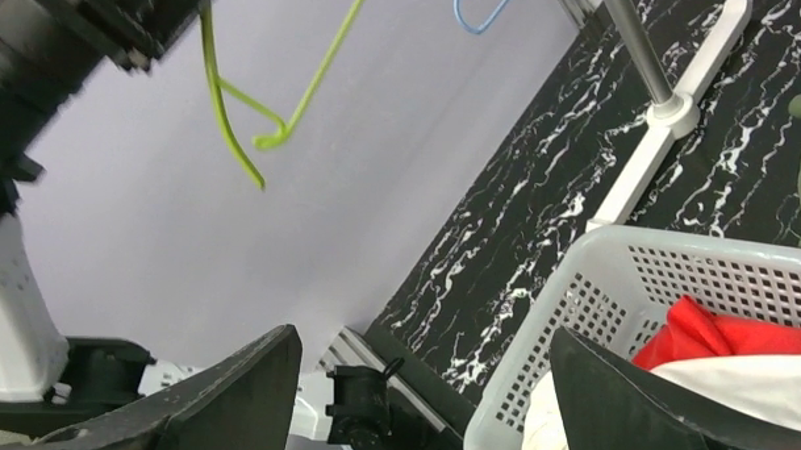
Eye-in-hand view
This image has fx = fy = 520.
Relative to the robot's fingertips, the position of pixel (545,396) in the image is lower.
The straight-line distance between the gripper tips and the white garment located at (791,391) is 0.31 m.
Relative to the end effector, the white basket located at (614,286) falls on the right.
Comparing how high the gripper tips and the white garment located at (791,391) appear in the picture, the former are higher.
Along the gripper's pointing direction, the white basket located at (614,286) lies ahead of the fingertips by 0.24 m.
